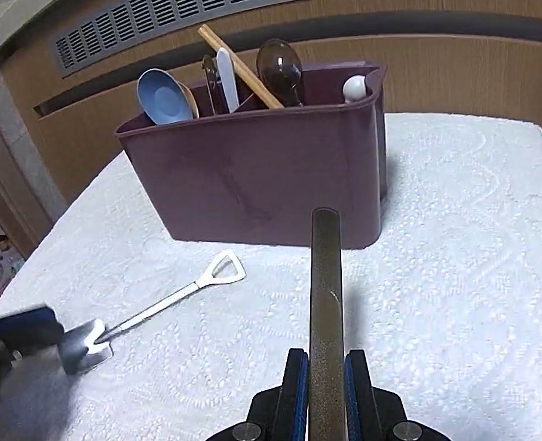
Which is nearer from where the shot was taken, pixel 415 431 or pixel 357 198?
pixel 415 431

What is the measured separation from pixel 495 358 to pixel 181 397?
177mm

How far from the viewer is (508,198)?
0.803 ft

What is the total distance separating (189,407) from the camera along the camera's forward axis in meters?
0.185

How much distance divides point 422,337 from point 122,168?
436 mm

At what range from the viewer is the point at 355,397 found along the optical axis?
0.088 metres

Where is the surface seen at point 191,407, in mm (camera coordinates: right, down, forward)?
(-48, 102, 184)

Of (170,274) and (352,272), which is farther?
(170,274)

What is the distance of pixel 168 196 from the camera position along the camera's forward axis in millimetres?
277

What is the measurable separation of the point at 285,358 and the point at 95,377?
5.37 inches

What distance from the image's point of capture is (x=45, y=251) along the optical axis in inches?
14.65

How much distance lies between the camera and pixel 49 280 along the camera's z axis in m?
0.324

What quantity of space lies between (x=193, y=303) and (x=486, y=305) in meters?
0.190

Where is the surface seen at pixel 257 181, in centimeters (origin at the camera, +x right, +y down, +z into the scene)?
(-0.9, -2.5, 23.5)

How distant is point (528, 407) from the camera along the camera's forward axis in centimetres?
12.8

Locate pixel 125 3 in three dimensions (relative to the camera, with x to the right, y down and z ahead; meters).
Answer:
(-0.214, -0.307, 0.426)

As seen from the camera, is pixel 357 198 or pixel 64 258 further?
pixel 64 258

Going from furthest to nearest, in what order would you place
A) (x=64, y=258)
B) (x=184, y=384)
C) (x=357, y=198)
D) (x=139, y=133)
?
(x=64, y=258) > (x=139, y=133) > (x=357, y=198) > (x=184, y=384)

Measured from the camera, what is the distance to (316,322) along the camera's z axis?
129 millimetres

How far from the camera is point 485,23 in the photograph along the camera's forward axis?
0.305 meters

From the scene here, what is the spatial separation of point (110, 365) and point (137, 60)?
432 millimetres

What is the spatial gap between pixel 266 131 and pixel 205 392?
0.152 meters

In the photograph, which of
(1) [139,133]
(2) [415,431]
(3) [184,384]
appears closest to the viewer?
(2) [415,431]
